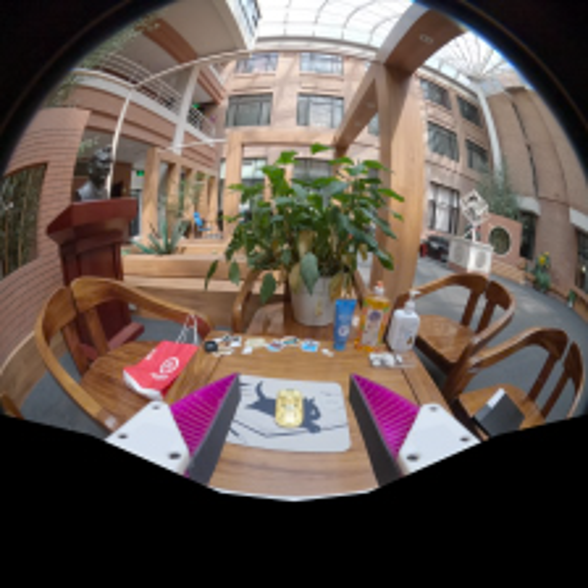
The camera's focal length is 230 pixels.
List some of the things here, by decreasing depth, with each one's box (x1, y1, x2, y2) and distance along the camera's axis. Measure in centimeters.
wooden chair: [231, 270, 368, 339]; 122.2 cm
wooden chair: [415, 273, 514, 375]; 104.4 cm
small sticker: [302, 339, 318, 352]; 70.3 cm
blue tube: [333, 299, 357, 352]; 64.4 cm
white pump bottle: [386, 291, 420, 352]; 63.7 cm
red paper bag: [123, 326, 200, 402]; 63.4 cm
orange liquid bottle: [354, 281, 391, 352]; 62.7 cm

